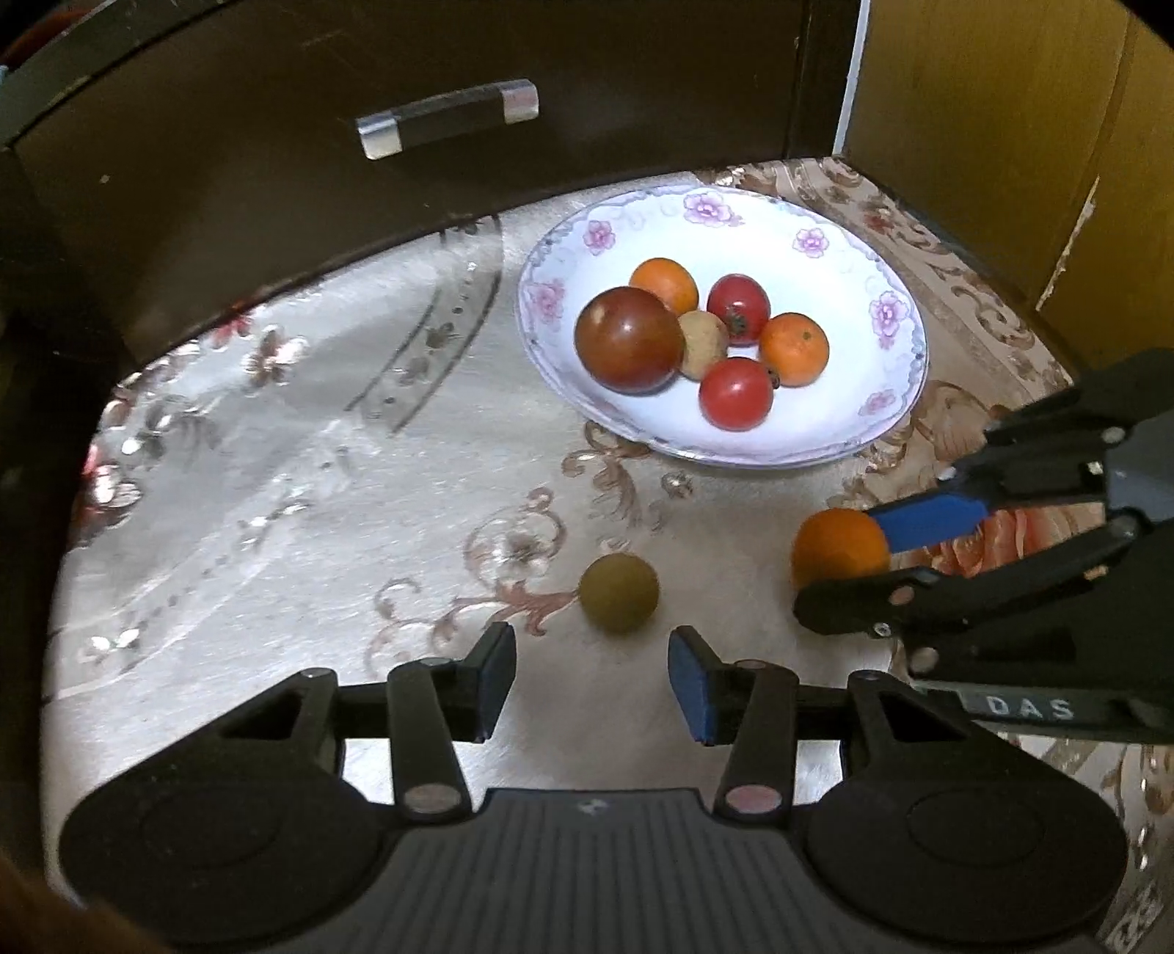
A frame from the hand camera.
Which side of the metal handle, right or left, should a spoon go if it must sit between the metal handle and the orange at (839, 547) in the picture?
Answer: right
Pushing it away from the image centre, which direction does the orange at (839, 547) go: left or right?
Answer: right
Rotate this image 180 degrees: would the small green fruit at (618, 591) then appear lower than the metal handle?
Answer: no
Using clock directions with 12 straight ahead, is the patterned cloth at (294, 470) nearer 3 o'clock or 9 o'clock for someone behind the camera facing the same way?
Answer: 9 o'clock
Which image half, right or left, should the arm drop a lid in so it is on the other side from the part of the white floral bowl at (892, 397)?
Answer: left
